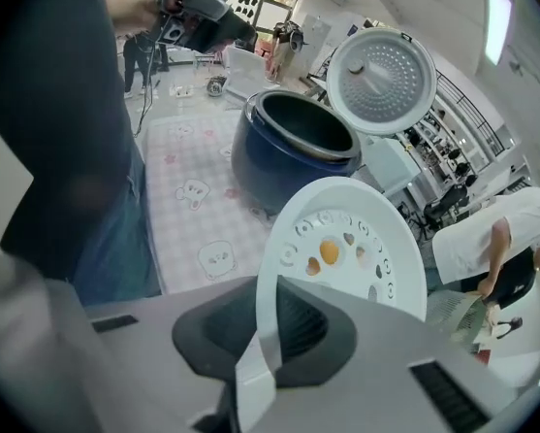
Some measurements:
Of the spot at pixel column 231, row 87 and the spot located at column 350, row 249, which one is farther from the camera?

the spot at pixel column 231, row 87

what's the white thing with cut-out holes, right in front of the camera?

It's a white slotted spoon or skimmer.

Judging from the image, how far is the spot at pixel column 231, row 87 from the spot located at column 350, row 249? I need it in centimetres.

approx. 194.1 cm

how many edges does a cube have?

A cube has 12 edges.

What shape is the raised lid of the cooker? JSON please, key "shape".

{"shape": "round"}

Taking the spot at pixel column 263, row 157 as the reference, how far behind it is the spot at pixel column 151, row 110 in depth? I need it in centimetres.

approx. 119.2 cm

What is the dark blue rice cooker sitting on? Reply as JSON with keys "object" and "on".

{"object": "dark blue rice cooker", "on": "pink and white checked tablecloth"}

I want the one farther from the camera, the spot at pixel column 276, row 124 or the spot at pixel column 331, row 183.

the spot at pixel column 276, row 124

